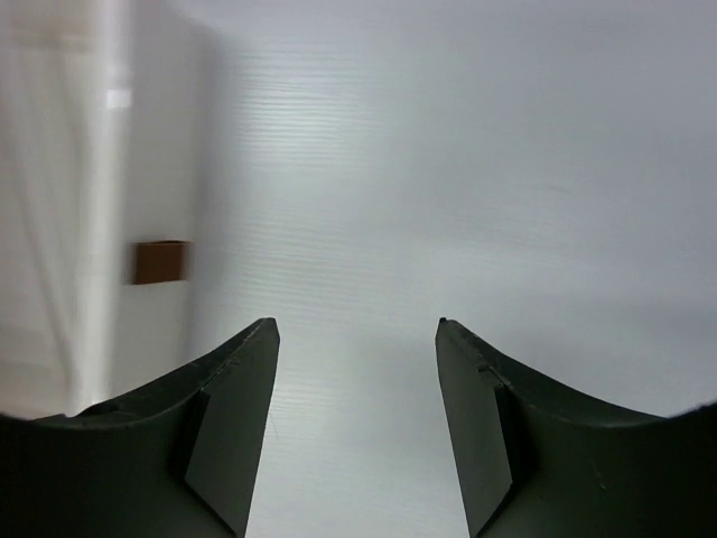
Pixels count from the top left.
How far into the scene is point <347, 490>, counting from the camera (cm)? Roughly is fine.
I'd estimate 27 centimeters.
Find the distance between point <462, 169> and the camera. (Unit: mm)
It's 243 millimeters away.
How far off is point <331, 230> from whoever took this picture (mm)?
About 254 millimeters.
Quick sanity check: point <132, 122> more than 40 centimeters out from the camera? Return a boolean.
false
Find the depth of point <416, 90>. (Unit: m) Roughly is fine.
Around 0.24 meters.
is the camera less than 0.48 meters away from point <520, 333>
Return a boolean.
true
